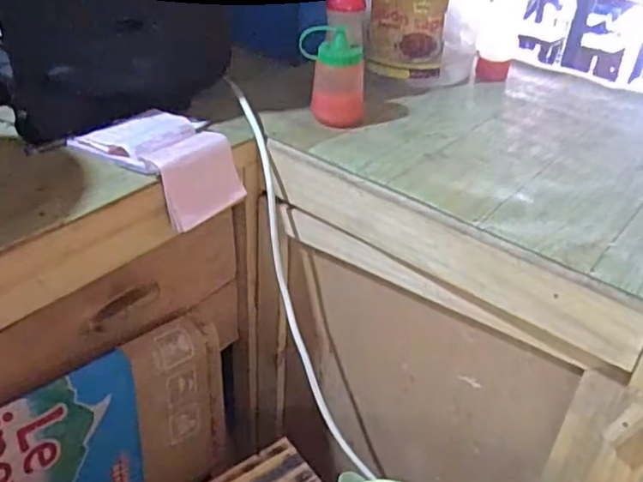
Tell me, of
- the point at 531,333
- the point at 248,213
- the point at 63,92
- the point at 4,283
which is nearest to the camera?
the point at 4,283

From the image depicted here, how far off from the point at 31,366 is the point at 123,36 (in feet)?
1.366

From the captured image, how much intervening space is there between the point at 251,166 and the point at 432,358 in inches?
13.86

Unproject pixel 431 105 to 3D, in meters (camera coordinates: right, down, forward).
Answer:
(0.163, -0.199, 0.931)

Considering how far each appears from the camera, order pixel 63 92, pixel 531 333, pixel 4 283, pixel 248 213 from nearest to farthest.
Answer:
pixel 4 283 < pixel 531 333 < pixel 63 92 < pixel 248 213

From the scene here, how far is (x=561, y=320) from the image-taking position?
65.5 cm

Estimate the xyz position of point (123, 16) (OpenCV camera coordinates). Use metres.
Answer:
(-0.246, -0.280, 0.786)

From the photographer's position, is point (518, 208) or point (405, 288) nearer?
point (518, 208)

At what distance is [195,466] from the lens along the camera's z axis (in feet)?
2.883

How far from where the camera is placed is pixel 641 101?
3.144ft

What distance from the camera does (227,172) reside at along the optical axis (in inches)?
30.97

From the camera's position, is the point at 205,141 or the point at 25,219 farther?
the point at 205,141

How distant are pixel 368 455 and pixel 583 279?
0.497 metres

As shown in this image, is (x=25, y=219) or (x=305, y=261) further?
(x=305, y=261)

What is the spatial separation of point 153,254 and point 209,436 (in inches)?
11.09

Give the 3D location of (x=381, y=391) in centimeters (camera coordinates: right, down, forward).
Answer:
(8.8, 21.9, 91.8)

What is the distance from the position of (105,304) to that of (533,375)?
20.40 inches

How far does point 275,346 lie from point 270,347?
0.012m

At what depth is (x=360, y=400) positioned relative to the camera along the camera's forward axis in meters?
0.949

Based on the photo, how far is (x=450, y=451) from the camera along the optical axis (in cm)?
89.5

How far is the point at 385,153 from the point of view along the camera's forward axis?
81.1 centimetres

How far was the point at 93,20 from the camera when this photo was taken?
2.524ft

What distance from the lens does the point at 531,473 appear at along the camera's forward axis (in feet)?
2.714
